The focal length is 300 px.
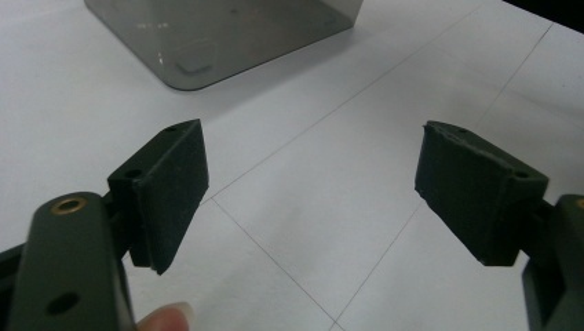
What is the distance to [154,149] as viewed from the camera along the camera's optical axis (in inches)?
3.36

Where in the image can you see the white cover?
(310, 192)

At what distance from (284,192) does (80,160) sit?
0.391 feet

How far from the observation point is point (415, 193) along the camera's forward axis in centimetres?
20.0

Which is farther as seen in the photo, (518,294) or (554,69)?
(554,69)

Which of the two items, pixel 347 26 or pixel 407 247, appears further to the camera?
pixel 347 26

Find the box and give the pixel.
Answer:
(227, 35)

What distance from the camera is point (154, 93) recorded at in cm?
21.4

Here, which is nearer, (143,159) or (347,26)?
(143,159)

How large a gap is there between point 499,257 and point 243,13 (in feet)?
0.650

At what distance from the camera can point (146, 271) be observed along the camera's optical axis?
14.1 centimetres

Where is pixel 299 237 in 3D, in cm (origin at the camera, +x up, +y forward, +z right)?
(-4.0, 16.5, 0.5)

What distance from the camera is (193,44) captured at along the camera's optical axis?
0.631ft

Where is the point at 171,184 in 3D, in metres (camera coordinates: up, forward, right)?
(-0.005, 0.084, -0.034)

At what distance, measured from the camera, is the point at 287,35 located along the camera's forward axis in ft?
0.831

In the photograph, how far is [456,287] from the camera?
0.164 metres

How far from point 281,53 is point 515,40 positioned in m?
0.333

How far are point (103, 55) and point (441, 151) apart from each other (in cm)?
24.8

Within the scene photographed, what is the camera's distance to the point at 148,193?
0.073 meters
